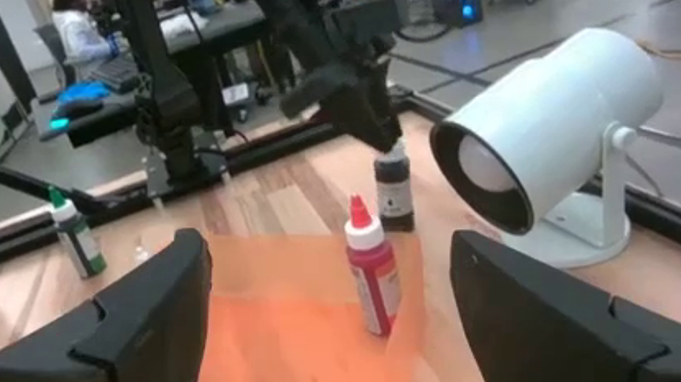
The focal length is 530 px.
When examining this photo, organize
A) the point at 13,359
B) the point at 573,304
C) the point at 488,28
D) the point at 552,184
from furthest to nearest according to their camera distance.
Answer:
the point at 488,28 → the point at 552,184 → the point at 573,304 → the point at 13,359

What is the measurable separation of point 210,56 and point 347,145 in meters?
0.66

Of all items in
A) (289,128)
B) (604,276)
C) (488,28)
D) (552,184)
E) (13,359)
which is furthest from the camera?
(488,28)

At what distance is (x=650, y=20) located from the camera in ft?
11.70

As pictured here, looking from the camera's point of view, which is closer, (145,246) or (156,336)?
(156,336)

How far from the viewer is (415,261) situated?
0.41m

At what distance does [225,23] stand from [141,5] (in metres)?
0.75

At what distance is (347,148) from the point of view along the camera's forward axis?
787 mm

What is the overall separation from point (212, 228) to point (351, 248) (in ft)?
1.02

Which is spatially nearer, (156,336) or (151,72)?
(156,336)

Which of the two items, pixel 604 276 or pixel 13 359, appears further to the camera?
pixel 604 276

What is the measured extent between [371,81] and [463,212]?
0.562 ft

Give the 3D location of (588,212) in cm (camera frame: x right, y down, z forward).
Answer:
(21.3, 1.7, 48.9)

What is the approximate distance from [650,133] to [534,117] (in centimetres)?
232.1

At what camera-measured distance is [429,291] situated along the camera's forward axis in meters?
0.47

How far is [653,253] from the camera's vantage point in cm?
45.1

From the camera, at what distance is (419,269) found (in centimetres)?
41.8

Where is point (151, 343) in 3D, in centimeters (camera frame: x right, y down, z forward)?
(-2.5, 2.0, 7.0)

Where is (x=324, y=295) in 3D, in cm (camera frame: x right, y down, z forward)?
(-1.7, 9.4, 48.6)

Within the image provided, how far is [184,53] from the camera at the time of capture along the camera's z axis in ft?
4.10

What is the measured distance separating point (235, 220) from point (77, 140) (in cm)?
67.5

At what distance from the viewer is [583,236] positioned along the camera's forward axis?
0.47 m

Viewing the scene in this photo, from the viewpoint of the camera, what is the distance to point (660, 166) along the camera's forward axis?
2164 mm
